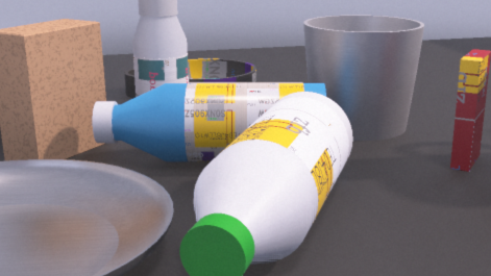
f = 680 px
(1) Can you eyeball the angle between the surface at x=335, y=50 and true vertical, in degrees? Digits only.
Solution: 5
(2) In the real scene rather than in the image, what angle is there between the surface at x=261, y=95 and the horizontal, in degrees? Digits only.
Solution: 31
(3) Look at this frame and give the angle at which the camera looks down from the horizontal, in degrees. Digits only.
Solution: 18
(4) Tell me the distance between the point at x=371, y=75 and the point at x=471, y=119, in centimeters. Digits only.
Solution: 9.0
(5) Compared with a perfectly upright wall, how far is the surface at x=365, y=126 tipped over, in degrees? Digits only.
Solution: 7
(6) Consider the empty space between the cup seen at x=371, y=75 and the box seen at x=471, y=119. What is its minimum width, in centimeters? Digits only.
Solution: 5.1
